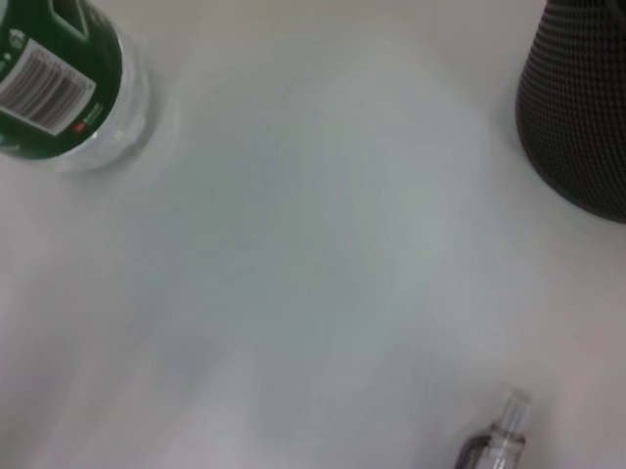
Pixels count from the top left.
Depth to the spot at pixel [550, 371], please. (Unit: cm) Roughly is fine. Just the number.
18

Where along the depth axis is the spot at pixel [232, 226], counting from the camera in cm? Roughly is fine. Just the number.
21

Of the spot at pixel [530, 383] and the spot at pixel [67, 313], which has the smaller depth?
spot at pixel [530, 383]

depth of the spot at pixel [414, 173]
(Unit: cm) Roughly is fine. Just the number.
20

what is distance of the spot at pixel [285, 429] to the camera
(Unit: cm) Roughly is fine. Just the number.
20

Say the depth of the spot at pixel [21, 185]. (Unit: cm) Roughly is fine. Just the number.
23

